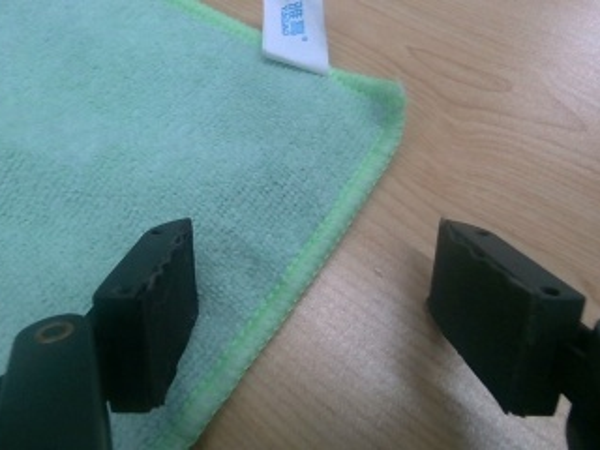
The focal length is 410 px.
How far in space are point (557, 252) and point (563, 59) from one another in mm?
74

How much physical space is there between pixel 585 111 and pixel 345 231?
0.09 metres

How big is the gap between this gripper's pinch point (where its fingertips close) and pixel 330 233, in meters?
0.008

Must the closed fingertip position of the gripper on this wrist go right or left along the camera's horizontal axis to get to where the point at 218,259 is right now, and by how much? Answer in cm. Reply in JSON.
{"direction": "left", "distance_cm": 2.5}

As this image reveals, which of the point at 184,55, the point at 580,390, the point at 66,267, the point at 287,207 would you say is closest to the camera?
the point at 580,390

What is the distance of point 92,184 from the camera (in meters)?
0.10

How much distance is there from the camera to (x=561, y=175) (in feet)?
0.41

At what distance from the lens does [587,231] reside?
0.390 ft

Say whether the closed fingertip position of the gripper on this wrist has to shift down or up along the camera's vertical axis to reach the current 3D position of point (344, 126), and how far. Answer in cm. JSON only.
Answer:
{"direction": "up", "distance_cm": 3.8}

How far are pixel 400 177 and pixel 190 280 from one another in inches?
2.77

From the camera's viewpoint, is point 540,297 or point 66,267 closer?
point 540,297

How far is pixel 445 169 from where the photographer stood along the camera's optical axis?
126 millimetres

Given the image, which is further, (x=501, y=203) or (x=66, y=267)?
(x=501, y=203)

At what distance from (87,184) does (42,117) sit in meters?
0.03

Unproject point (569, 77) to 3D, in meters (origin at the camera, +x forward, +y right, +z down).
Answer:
(0.142, 0.091, -0.050)

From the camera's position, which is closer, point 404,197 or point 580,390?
point 580,390

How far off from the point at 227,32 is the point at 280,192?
0.07 metres

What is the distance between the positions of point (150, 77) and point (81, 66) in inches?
0.86

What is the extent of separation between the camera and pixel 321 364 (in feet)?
0.33

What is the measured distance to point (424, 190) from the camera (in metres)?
0.12

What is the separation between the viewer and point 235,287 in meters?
0.11

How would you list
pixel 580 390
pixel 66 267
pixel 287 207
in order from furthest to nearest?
1. pixel 287 207
2. pixel 66 267
3. pixel 580 390

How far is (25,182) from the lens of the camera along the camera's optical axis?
10.1cm

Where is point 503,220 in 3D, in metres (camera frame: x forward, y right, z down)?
(0.119, 0.058, -0.001)

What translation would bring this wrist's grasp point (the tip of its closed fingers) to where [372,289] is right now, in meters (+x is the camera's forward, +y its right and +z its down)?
(-0.003, 0.016, 0.011)

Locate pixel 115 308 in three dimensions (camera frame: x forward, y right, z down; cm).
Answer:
(6.3, -2.9, 1.3)

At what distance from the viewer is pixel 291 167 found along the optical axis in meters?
0.12
